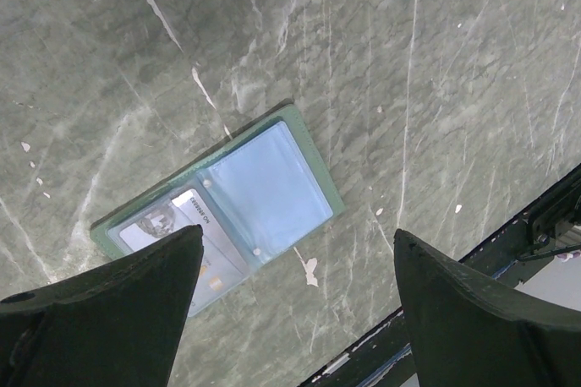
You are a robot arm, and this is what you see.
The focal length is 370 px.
the card holder @ x=259, y=183 approach depth from the gripper tips:
89mm
the card holder @ x=259, y=183 lateral offset from jaws:
left: 33mm
